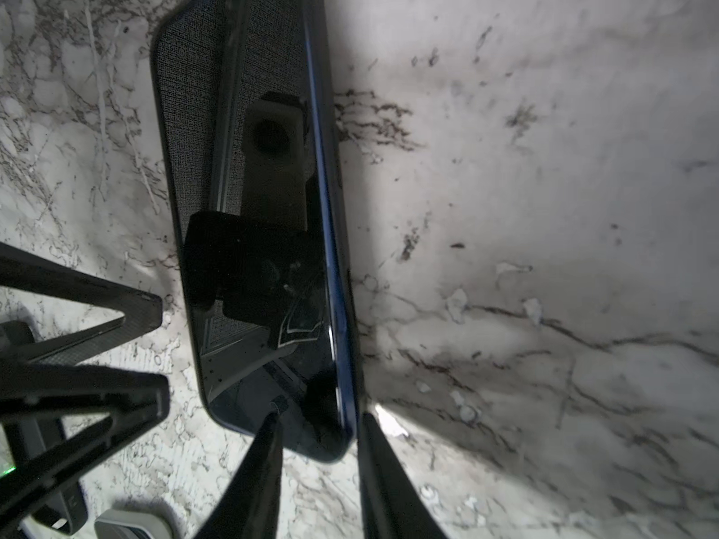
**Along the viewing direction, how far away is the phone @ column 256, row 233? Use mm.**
About 98mm from the camera.

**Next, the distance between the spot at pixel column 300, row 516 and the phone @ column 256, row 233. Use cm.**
I get 11.6cm.

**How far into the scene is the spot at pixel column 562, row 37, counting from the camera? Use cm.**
I'd say 7.7cm.

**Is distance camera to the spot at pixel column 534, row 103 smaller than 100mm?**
yes

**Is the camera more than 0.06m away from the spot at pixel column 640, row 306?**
yes

